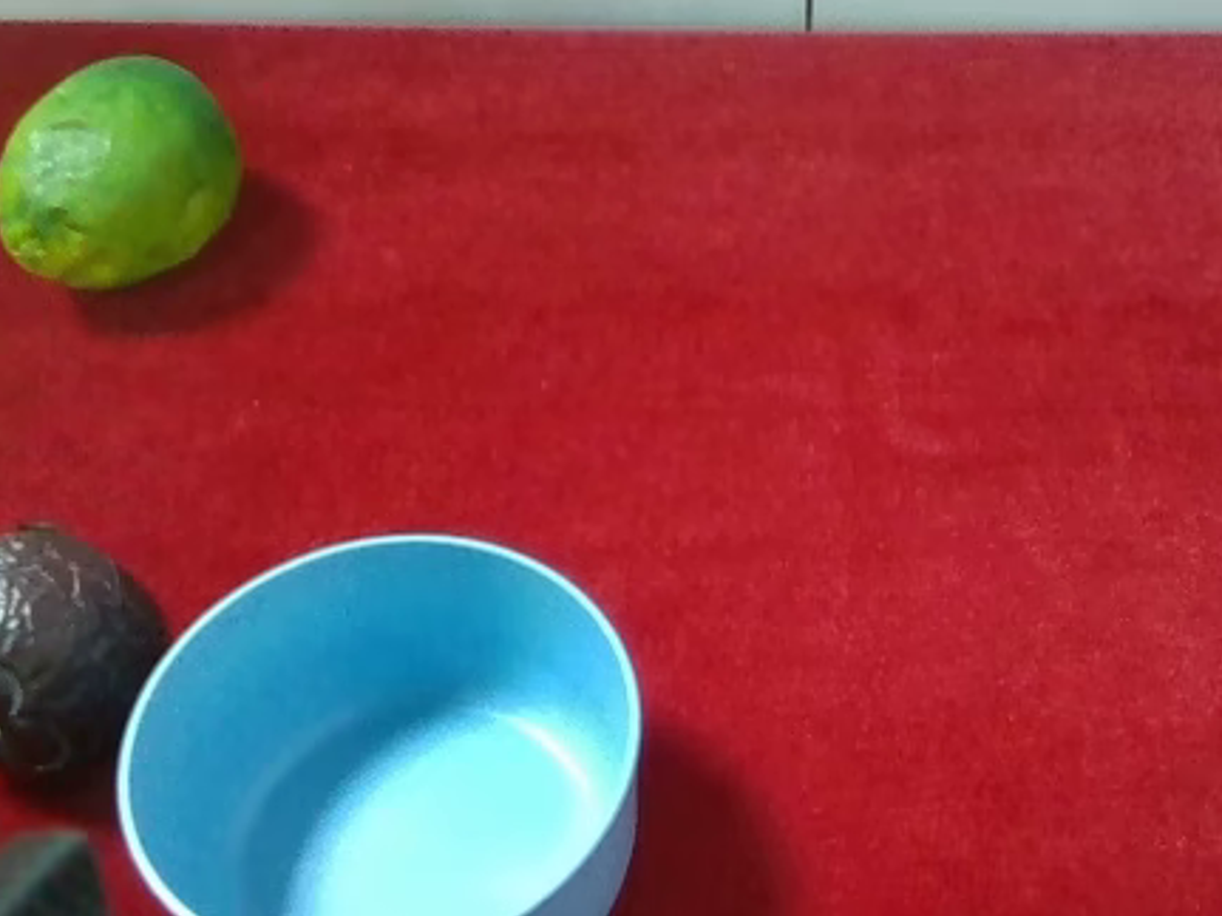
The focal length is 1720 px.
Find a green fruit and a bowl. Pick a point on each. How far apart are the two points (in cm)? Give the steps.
Green fruit: pixel (120, 171), depth: about 53.5 cm
Bowl: pixel (378, 761), depth: about 43.0 cm
Difference in the image plane: about 19.3 cm
Depth difference = 53.5 - 43.0 = 10.5 cm
Total distance = sqrt(difference in the image plane^2 + depth difference^2) = sqrt(19.3^2 + 10.5^2) = 22.0 cm
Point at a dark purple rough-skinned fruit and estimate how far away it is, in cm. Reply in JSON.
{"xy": [32, 639], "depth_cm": 40.7}
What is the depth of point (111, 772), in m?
0.430
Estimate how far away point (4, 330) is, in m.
0.557
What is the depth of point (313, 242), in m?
0.586
